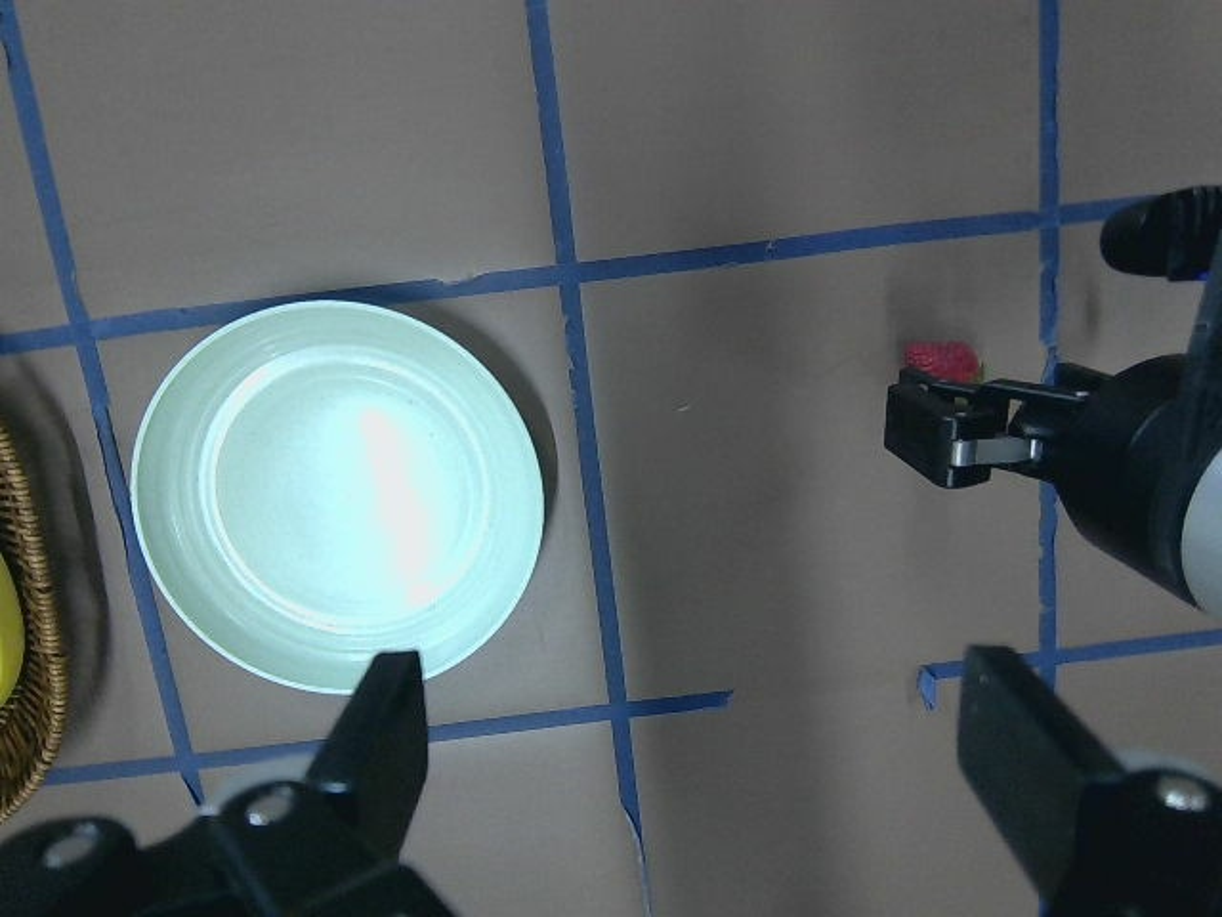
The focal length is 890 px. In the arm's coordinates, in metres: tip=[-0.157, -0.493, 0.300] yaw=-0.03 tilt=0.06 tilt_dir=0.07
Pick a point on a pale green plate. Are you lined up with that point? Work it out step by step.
Pale green plate: at (337, 488)
Spot straight below the gripper: (630, 413)
Error right in the picture ≈ -0.148 m
Error up in the picture ≈ -0.034 m
Picture right, in the arm's axes = (cos(yaw), sin(yaw)) = (cos(-0.03), sin(-0.03)) = (1.000, -0.030)
Picture up, in the arm's axes = (-sin(yaw), cos(yaw)) = (0.030, 1.000)
Move = error right · picture right + error up · picture up = -0.148 · (1.000, -0.030) + (-0.034) · (0.030, 1.000) = (-0.149, -0.030) m
New position = tip + move = (-0.157, -0.493) + (-0.149, -0.030) = (-0.306, -0.523) m
Length of the move = √((-0.149)² + (-0.030)²) = 0.152 m
Lined up (within 0.02 m)? 0.152 ≥ 0.02, so no
